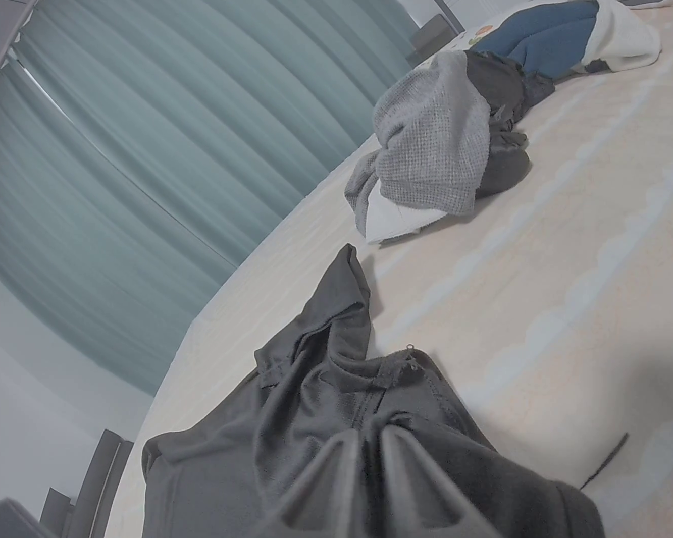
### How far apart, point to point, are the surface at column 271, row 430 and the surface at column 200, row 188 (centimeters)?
147.8 centimeters

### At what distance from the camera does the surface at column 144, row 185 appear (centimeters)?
128.5 centimeters

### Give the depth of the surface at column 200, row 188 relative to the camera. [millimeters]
1343 millimeters

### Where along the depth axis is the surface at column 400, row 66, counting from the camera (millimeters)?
1186 millimeters

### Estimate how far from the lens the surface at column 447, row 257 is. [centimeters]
19.0 centimeters

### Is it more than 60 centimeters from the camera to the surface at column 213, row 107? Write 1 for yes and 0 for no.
1

